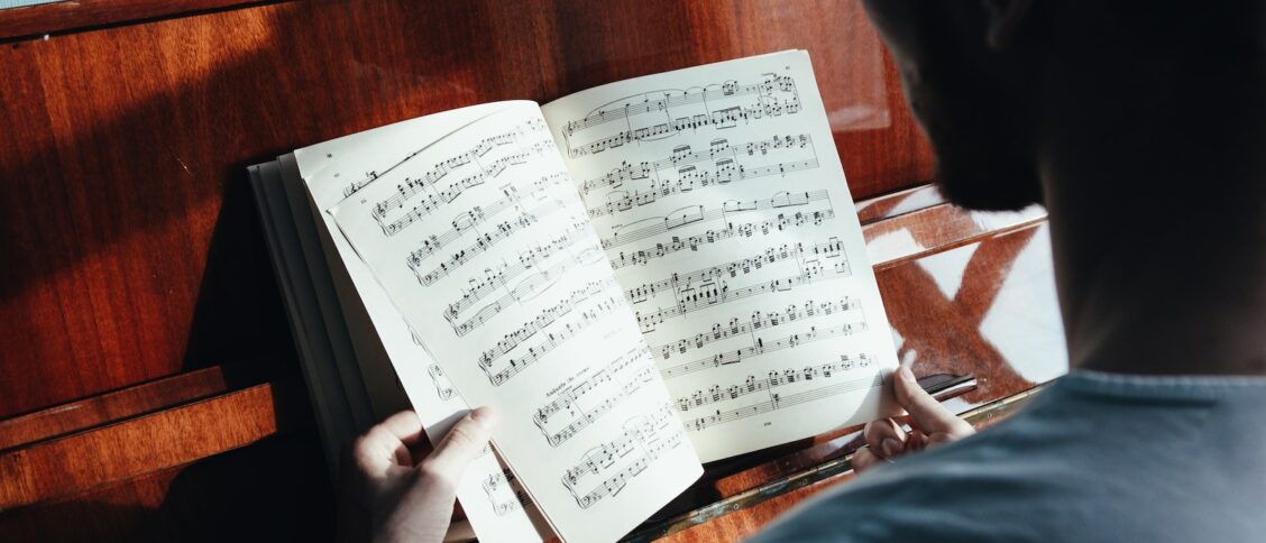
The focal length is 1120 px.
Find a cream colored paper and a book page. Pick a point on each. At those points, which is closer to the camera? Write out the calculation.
Cream colored paper: at (735, 245), depth ≈ 81.1 cm
Book page: at (386, 321), depth ≈ 72.2 cm
Compare the depths: 72.2 < 81.1
Answer: book page
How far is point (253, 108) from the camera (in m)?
0.747
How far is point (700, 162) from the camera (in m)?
0.818
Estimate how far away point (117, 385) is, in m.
0.739
